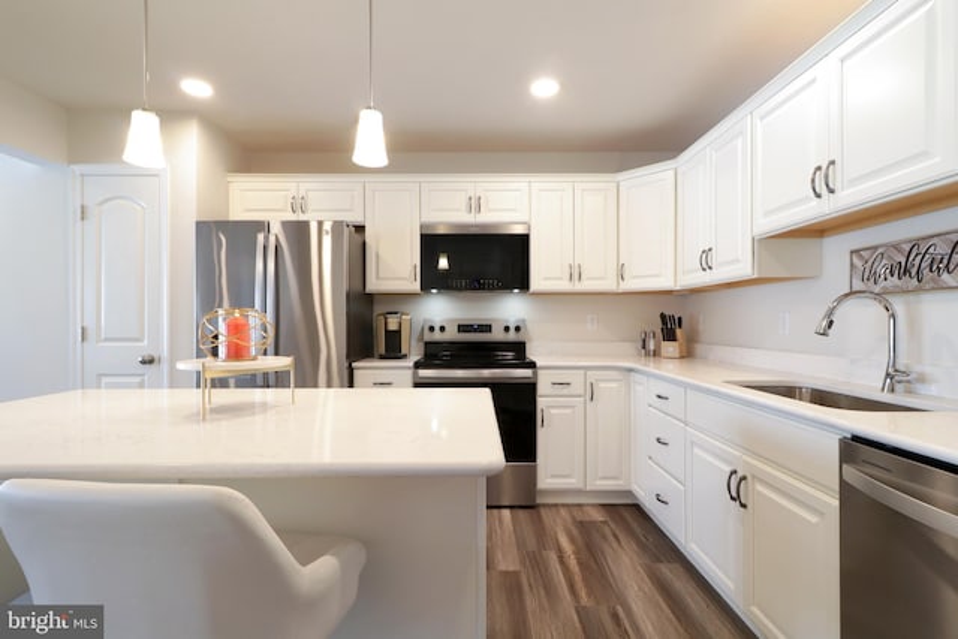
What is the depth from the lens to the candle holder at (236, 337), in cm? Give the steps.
Opposite edges: (198, 334), (273, 334)
Physical size parallel to the image plane ≈ 21.0 cm
Size in pixels = 273 - 198 = 75 px
Focal length ≈ 430 px
Depth = focal length × physical size / size in pixels = 430 × 21.0 / 75 = 120.4 cm
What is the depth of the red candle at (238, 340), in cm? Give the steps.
Opposite edges: (237, 316), (238, 360)
Physical size parallel to the image plane ≈ 12.5 cm
Size in pixels = √((238 - 237)² + (360 - 316)²) = 44 px
Depth = focal length × physical size / size in pixels = 430 × 12.5 / 44 = 122.2 cm
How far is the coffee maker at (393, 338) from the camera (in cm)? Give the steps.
Opposite edges: (393, 311), (393, 359)
Physical size parallel to the image plane ≈ 33.8 cm
Size in pixels = 359 - 311 = 48 px
Depth = focal length × physical size / size in pixels = 430 × 33.8 / 48 = 302.8 cm
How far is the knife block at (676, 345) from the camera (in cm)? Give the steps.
Opposite edges: (677, 328), (677, 358)
Physical size parallel to the image plane ≈ 21.3 cm
Size in pixels = 358 - 328 = 30 px
Depth = focal length × physical size / size in pixels = 430 × 21.3 / 30 = 305.3 cm
